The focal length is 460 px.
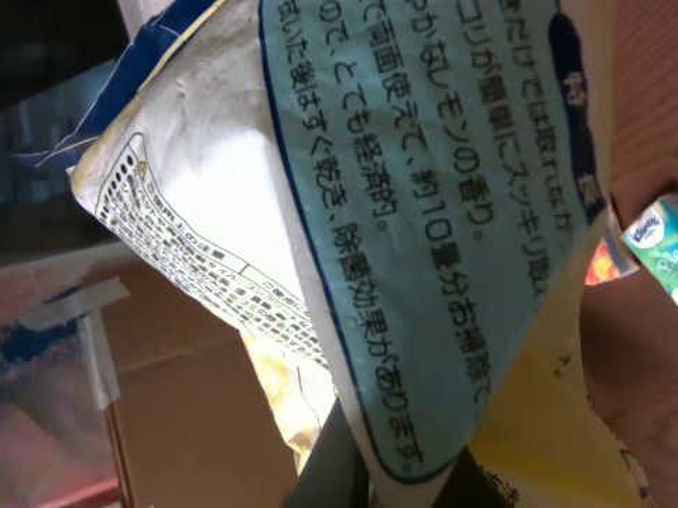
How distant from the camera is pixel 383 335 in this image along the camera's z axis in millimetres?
60

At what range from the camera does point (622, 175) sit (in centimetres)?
37.9

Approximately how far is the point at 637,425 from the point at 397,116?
50.4 cm

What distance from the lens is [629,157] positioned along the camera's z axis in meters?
0.37

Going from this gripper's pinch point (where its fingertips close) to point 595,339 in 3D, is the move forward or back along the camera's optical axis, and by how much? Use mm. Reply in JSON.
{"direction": "forward", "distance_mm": 360}

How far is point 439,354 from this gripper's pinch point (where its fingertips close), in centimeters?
4.1

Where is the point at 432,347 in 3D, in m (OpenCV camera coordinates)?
(0.012, 0.012, 0.060)

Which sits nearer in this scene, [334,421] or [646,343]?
[334,421]

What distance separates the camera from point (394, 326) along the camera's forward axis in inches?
2.36

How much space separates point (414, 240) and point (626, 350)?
460 mm

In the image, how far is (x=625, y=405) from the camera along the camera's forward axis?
438 mm

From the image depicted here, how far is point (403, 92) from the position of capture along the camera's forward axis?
61 millimetres

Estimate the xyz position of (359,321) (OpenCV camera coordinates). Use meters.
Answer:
(0.003, 0.009, 0.060)

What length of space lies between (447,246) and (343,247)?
1.4 centimetres

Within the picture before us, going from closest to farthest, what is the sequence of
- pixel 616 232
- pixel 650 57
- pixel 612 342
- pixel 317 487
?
pixel 317 487, pixel 650 57, pixel 616 232, pixel 612 342

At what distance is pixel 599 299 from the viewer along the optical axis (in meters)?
0.44

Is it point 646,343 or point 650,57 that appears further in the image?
point 646,343

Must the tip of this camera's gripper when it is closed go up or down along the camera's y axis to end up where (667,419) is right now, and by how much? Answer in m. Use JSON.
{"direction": "down", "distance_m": 0.119}

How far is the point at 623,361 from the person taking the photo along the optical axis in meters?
0.43

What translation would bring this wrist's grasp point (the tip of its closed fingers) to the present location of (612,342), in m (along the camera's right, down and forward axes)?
(0.265, 0.054, 0.339)

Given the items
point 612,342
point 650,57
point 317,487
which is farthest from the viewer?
point 612,342

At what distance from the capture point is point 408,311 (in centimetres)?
6.0

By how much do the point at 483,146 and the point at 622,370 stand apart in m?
0.47

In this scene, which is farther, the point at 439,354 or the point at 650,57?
the point at 650,57

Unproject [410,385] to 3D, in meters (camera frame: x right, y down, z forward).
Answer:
(0.010, 0.017, 0.060)

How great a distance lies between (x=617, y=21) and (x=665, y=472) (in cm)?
41.1
